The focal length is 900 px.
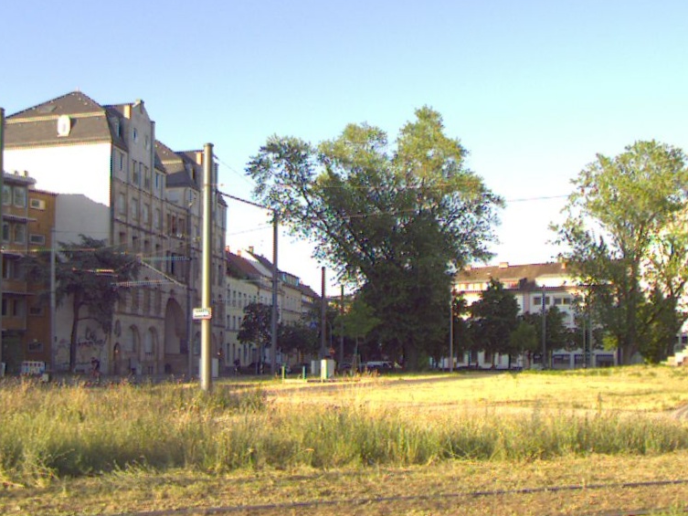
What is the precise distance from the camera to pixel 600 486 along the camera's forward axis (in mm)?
10103

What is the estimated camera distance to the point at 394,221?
74588mm

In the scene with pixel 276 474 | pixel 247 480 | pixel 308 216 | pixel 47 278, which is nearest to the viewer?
pixel 247 480

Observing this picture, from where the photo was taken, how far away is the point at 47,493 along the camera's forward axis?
8017mm

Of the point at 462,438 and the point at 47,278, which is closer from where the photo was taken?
the point at 462,438

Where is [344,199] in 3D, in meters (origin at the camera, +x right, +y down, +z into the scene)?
(-0.23, -4.34, 72.40)

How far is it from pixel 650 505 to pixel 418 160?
66792mm

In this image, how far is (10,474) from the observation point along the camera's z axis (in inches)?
346

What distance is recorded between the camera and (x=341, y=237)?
2890 inches

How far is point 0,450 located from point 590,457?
793 cm

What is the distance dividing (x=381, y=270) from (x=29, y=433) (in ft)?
208

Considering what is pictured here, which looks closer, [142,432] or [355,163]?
[142,432]

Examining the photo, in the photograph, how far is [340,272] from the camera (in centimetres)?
7496

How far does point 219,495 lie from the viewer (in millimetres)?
8328

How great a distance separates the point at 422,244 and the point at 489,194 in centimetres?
1028

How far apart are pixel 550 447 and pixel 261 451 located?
4.63m

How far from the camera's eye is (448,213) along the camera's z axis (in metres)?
80.0

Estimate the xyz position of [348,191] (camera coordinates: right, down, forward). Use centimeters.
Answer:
(16, -529, 7704)

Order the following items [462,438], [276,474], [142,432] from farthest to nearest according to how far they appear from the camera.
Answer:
[462,438] > [142,432] > [276,474]

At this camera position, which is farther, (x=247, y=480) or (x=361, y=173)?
(x=361, y=173)

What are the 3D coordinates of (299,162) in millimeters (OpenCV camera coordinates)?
(-3814, -7389, 73728)

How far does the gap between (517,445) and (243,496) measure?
223 inches

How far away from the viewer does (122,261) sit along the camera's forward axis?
74.7 meters
